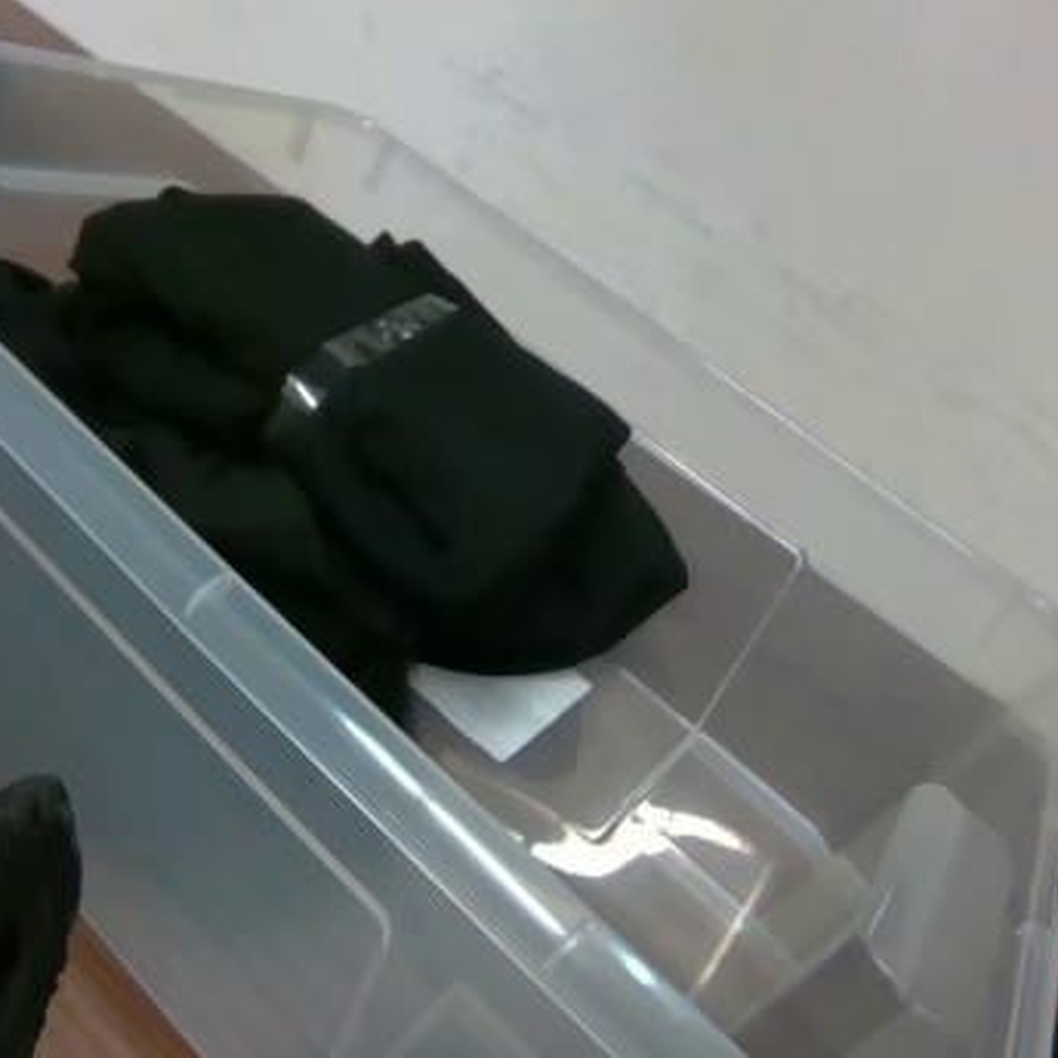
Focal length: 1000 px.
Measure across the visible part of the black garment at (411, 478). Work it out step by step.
True size ≈ 22.1 cm
Edge pixels: (128, 205), (594, 655)
Size in pixels = √((594 - 128)² + (655 - 205)²) = 648 px
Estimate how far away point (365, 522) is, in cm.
30.4
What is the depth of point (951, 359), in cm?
59.7
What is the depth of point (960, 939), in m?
0.236
